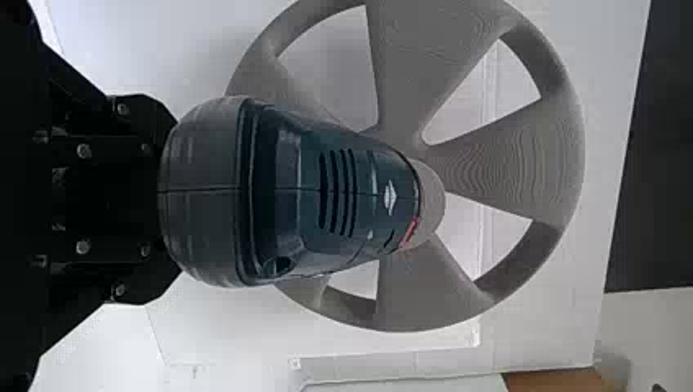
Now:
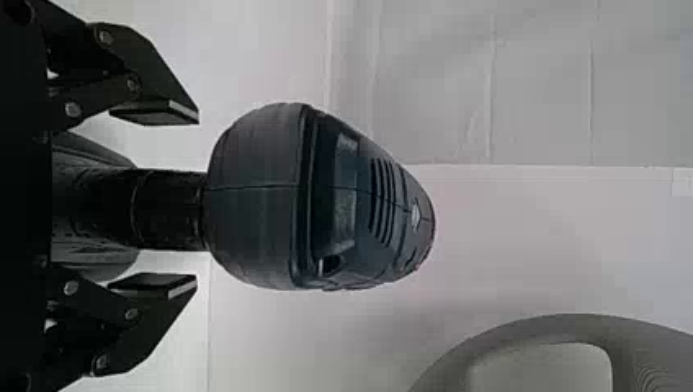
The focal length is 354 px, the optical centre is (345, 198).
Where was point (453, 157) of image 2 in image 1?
out of view
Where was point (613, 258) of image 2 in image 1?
out of view
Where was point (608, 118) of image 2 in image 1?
out of view
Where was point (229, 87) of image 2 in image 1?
out of view
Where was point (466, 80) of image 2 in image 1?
out of view
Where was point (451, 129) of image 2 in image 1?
out of view
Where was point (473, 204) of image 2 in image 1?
out of view
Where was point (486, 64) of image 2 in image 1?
out of view
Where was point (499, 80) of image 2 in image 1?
out of view
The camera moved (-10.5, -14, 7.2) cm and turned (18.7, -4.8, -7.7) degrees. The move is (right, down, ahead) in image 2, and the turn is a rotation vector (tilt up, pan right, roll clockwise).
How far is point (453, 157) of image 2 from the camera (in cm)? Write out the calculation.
In image 1: out of view, so can't triangulate
Estimated depth ≈ 86.6 cm
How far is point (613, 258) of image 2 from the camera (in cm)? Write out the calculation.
In image 1: out of view, so can't triangulate
Estimated depth ≈ 27.8 cm
